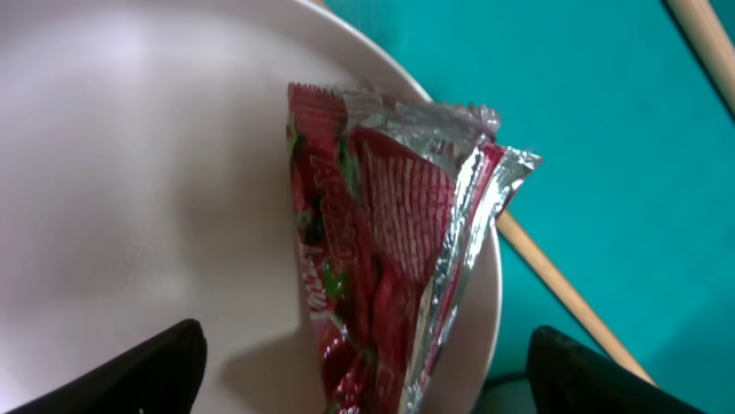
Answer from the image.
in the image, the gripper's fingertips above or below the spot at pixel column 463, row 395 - Above.
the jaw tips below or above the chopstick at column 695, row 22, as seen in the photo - Below.
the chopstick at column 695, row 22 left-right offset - Right: 0.10 m.
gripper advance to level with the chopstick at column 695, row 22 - 0.06 m.
